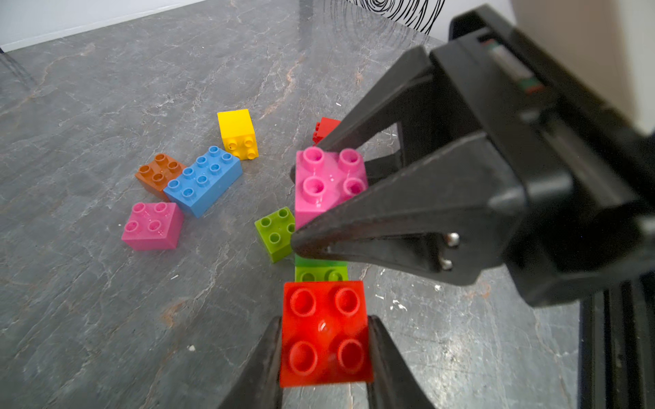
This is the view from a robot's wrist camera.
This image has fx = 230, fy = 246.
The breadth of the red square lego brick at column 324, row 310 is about 1.2 in.
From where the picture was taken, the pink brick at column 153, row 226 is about 7.1 in away.
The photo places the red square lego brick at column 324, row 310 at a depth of 3.4 in.
